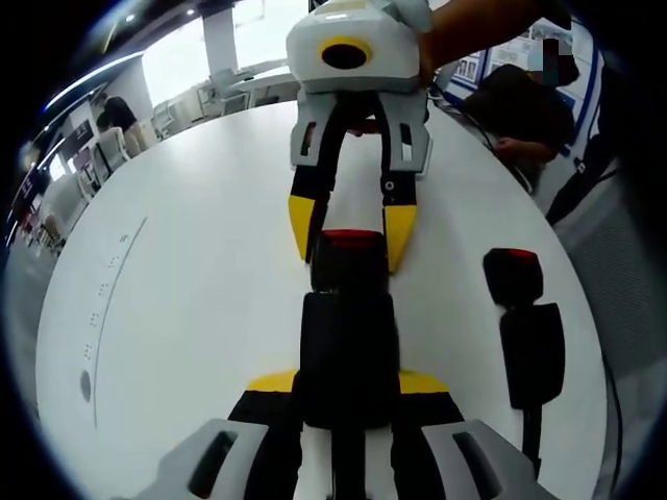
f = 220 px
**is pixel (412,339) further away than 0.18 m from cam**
Nope

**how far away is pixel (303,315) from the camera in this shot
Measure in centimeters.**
From the viewpoint of this photo, pixel (303,315) is 11.4 cm away.

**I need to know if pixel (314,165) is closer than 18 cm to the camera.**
Yep

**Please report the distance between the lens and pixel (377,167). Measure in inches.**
From where the picture was taken, pixel (377,167) is about 9.5 in away.

